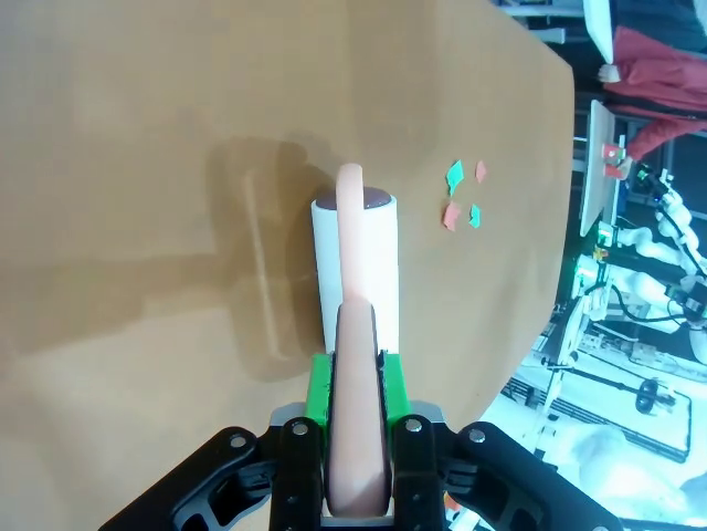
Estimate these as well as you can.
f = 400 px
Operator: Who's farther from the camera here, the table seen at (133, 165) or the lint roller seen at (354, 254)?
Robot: That would be the lint roller.
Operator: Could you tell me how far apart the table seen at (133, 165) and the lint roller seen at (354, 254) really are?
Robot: It's about 0.101 m.
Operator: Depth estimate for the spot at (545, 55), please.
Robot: 0.514 m from the camera.
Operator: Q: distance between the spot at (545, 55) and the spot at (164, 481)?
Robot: About 0.678 m apart.
